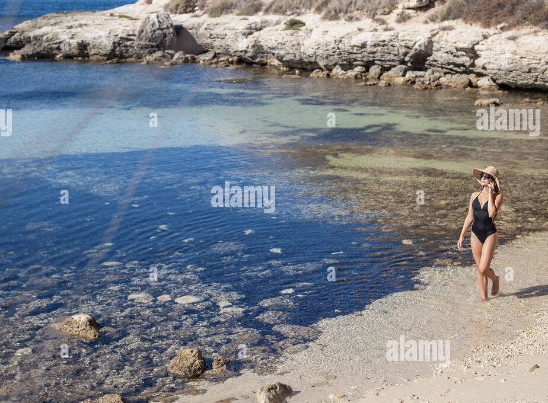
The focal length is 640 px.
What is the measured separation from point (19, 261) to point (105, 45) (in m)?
34.4

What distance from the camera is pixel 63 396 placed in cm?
687

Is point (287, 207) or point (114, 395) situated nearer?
point (114, 395)

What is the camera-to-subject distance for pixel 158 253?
11008 millimetres

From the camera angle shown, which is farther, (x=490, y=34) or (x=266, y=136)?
(x=490, y=34)

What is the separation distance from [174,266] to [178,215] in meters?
2.73

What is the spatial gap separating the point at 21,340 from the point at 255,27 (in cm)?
3311

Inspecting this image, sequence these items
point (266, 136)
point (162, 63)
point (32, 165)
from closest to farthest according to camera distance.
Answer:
point (32, 165)
point (266, 136)
point (162, 63)

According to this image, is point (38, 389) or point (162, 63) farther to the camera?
point (162, 63)

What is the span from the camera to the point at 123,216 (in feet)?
42.3

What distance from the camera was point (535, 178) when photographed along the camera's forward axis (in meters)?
15.5

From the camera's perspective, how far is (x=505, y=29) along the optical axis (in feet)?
92.7

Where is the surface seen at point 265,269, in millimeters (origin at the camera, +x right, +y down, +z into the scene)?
(-131, 1102, 10316)

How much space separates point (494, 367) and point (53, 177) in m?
12.0

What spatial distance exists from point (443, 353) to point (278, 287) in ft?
9.45

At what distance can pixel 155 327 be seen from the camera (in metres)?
8.45

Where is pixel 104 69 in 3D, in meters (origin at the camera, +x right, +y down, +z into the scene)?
(-10.30, -8.03, 38.87)

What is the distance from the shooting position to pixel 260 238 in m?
11.7

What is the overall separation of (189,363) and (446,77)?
83.1ft

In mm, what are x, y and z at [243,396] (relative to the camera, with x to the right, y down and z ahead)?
(-327, 2096, 6822)

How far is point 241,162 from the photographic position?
17.4 metres

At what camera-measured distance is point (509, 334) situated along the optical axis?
7.94 m

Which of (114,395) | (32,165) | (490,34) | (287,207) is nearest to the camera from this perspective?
(114,395)
